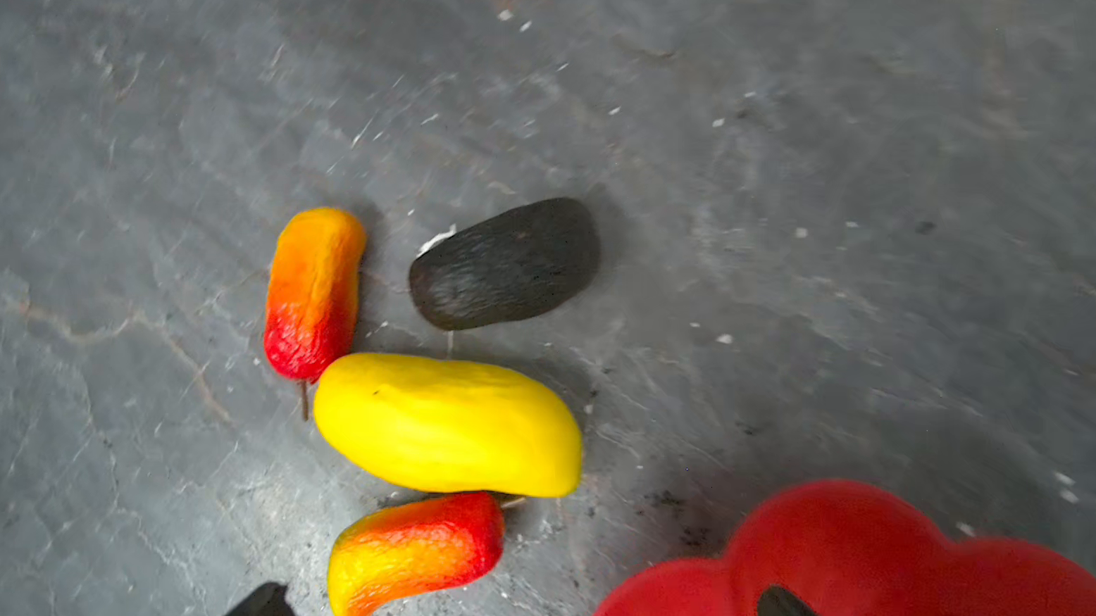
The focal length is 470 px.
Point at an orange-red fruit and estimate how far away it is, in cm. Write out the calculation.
Position in the image: (415, 552)
Endpoints: (328, 581), (503, 519)
Span in the image = √((503 - 328)² + (581 - 519)²) = 186 px
Physical span ≈ 7.9 cm
Distance from the camera = focal length × physical span / span in the image = 470 × 7.9 / 186 = 20.0 cm
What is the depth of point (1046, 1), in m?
0.270
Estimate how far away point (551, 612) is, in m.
0.226
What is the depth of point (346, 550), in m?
0.205
